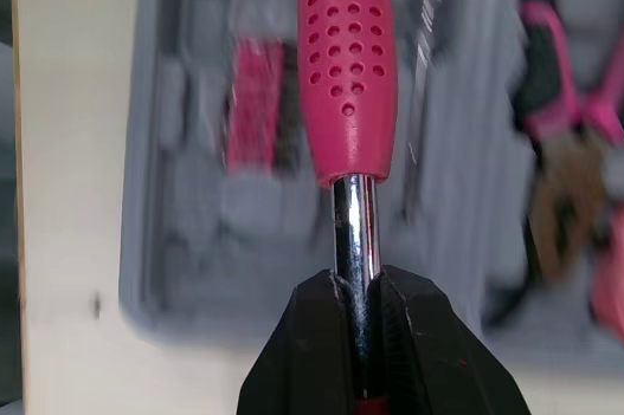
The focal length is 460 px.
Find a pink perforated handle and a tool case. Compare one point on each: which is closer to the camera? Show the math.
Pink perforated handle: at (347, 44), depth ~ 10.0 cm
Tool case: at (222, 239), depth ~ 16.3 cm
Comparison: 10.0 < 16.3
Closer to the camera: pink perforated handle
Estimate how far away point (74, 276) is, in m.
0.176
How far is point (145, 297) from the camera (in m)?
0.167
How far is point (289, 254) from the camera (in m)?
0.165
